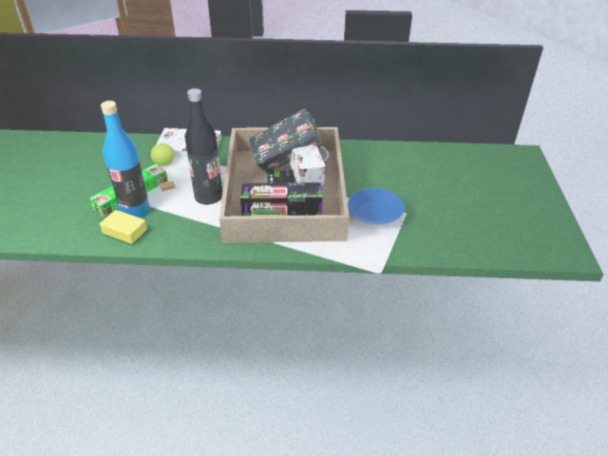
Question: So how far away from us is the sponge near x=123, y=227 in this picture (m)?
Answer: The depth is 1.31 m.

Question: Quick sanity check: the bottle near x=202, y=154 more than 2 m out from the camera? Write 1 for yes and 0 for no.
Answer: 0

Question: Depth of point x=225, y=39 from the viewer (m)?
Answer: I'd estimate 1.71 m.

Question: From the camera's viewpoint, is point x=92, y=267 closer in than point x=272, y=189? Write 1 for yes and 0 for no.
Answer: 0

Question: camera to point x=219, y=178 distance pls
[m]
Answer: 1.41 m.

Question: What's nearer the camera in this picture, point x=234, y=446 or the box near x=282, y=198?
Answer: That's the box near x=282, y=198.

